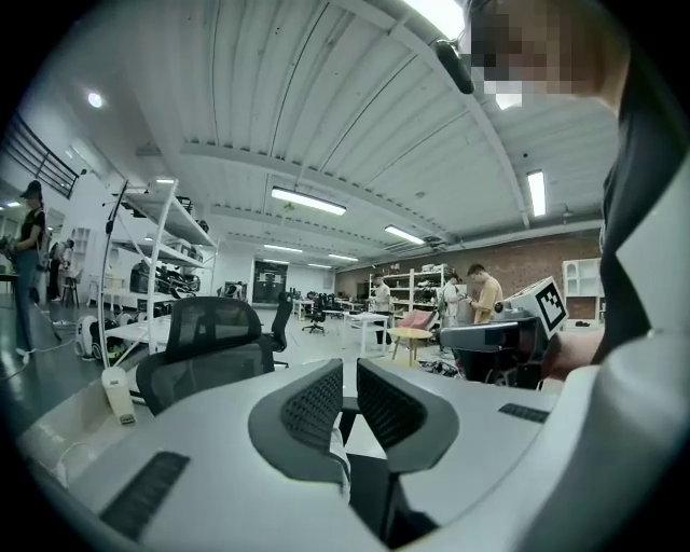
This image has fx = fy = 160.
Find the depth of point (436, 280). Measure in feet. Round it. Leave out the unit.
13
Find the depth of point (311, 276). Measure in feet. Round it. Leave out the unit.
19
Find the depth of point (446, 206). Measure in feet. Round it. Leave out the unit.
9
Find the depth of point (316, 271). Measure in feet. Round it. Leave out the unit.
19
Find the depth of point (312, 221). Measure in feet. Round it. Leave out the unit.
13
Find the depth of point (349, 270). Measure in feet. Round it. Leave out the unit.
19
